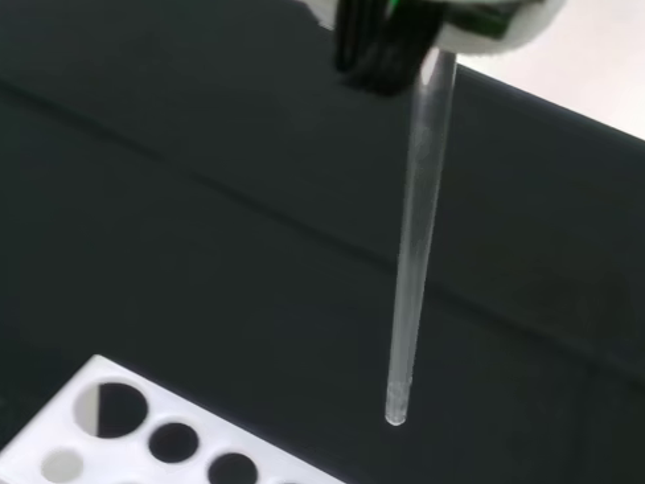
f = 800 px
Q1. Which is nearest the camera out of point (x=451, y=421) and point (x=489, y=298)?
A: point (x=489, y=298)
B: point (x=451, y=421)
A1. B

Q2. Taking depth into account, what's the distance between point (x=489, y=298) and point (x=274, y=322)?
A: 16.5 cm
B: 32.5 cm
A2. A

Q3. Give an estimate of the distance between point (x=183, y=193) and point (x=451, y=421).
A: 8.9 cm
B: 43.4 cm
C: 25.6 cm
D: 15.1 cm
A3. C

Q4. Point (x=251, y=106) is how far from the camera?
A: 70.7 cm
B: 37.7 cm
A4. A

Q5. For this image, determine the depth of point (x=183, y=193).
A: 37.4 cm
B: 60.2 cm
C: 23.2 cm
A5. B

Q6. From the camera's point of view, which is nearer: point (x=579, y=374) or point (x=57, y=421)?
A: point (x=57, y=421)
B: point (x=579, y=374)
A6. A

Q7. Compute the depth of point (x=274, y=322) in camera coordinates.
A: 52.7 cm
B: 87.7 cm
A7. A

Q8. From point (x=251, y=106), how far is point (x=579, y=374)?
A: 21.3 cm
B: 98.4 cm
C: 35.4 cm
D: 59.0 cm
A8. C

